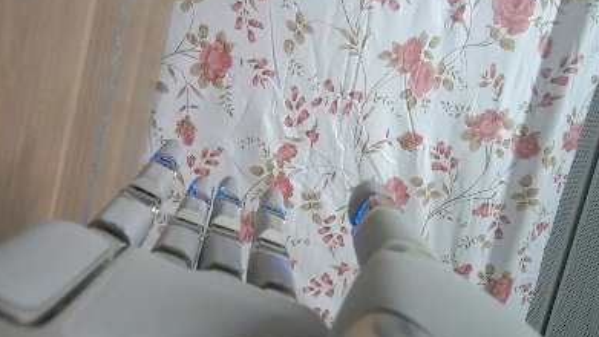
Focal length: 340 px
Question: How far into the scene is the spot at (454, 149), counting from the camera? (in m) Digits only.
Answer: 0.708

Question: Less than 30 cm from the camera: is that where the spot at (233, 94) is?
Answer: no

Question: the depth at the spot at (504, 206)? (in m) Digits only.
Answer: 0.762

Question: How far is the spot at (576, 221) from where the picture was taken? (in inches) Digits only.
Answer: 54.2

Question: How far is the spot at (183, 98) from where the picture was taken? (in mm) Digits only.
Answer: 550

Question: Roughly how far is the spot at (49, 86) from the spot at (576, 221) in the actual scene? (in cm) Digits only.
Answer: 161.6

